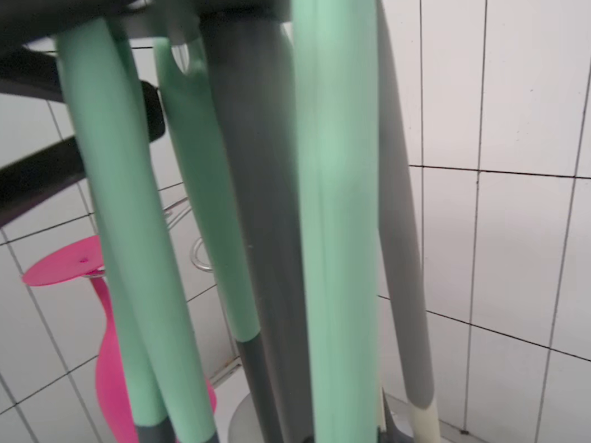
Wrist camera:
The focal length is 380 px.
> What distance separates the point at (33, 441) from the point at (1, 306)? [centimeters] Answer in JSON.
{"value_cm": 16.7}
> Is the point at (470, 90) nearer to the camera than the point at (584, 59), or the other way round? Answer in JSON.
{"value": "point at (584, 59)"}
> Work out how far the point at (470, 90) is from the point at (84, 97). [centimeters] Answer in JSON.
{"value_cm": 31.7}
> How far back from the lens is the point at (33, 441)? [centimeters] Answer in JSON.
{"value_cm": 49.1}
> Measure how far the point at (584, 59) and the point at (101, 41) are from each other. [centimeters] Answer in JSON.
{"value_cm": 31.2}
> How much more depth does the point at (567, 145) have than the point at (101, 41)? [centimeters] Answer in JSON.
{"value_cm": 19.5}
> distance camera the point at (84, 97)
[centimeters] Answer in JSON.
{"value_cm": 8.0}
